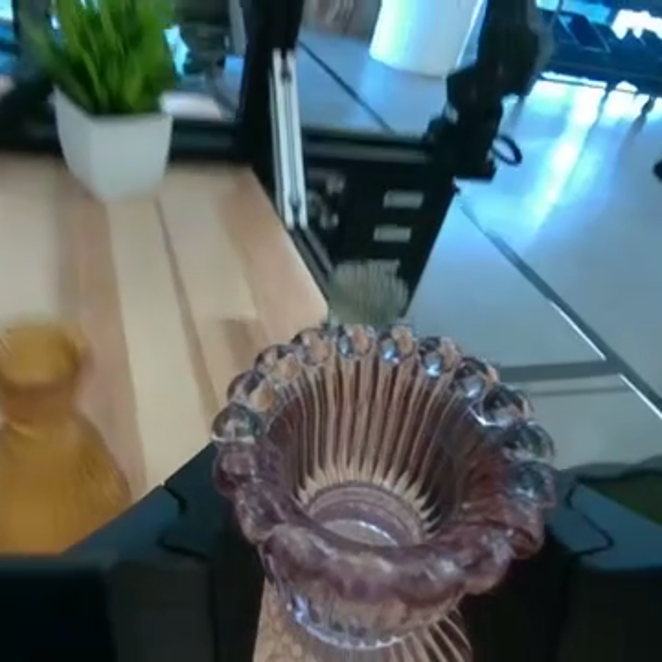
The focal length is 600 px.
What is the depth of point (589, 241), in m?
3.147
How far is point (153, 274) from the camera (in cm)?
46.8
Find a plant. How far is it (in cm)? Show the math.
Position in the image: (103, 56)
Endpoints: (39, 57), (171, 57)
Size in the image = 171 − 39 = 132 px
Actual size ≈ 10.7 cm
Depth = focal length × actual size / size in the image = 600 × 10.7 / 132 = 48.6 cm
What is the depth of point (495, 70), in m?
0.700
